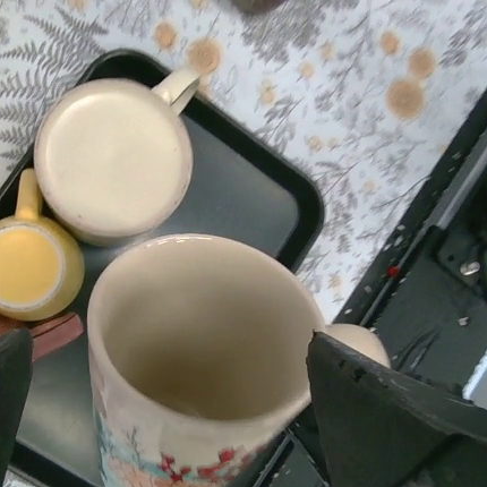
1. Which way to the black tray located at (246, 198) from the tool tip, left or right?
Confirmed: right.
